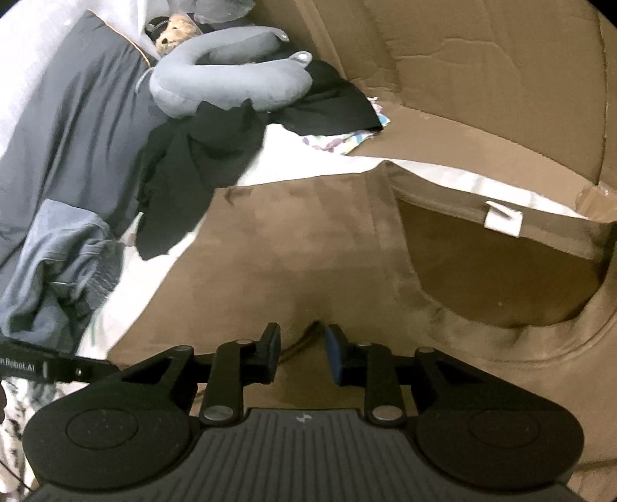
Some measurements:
Operator: Between the point at [230, 42] and the point at [445, 291], how far is it? (in mm)
Robot: 522 mm.
Operator: Are the camera and the point at [280, 303] separated by more than 100 mm? Return a boolean.
Robot: True
Operator: Estimate the depth separation of the point at [230, 42] relative to the point at [445, 291]. (in mm)
Robot: 231 mm.
